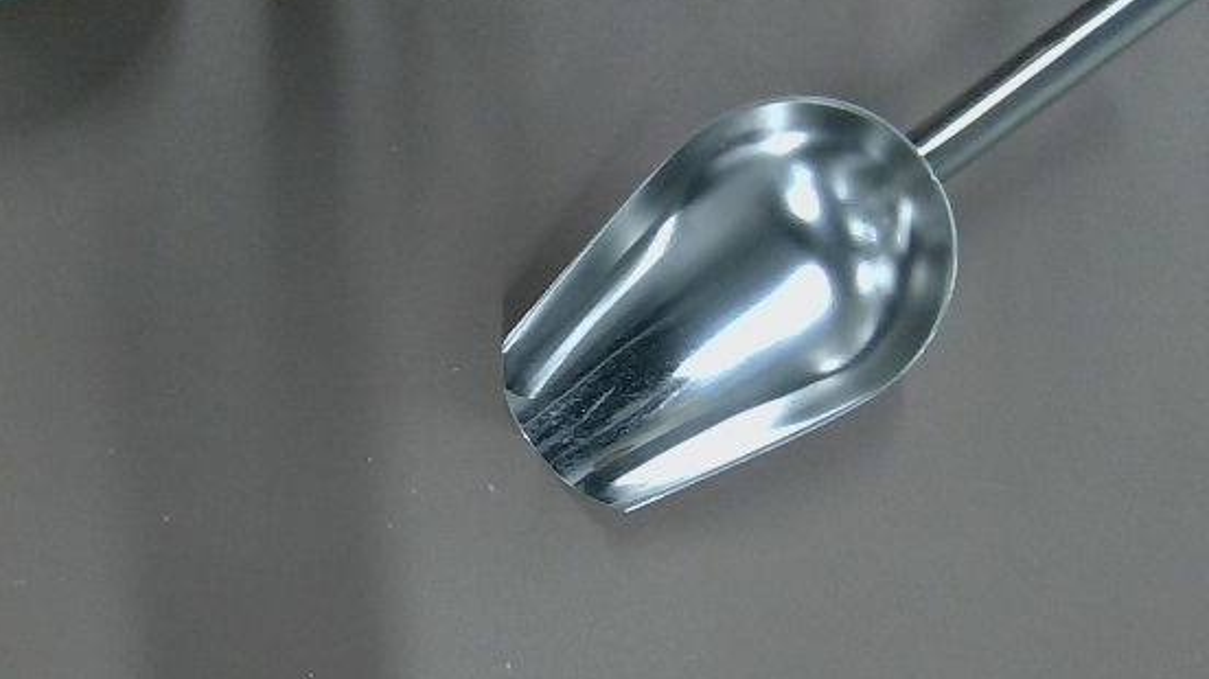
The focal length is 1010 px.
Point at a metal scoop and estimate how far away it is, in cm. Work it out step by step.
Position in the image: (767, 283)
Edge pixels: (772, 101), (954, 282)
Size in the image = √((954 - 772)² + (282 - 101)²) = 257 px
Actual size ≈ 7.7 cm
Depth = focal length × actual size / size in the image = 1010 × 7.7 / 257 = 30.3 cm
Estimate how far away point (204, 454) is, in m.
0.35
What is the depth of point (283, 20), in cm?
34.3
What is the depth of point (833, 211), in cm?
31.7
